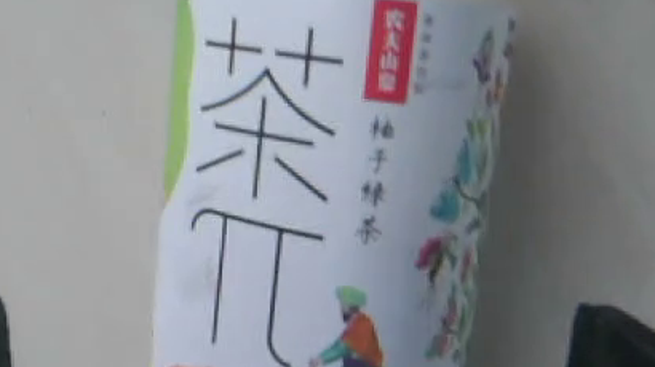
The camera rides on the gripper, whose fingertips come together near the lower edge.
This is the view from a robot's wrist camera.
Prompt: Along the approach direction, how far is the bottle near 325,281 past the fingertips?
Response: I'd say 1.7 centimetres.

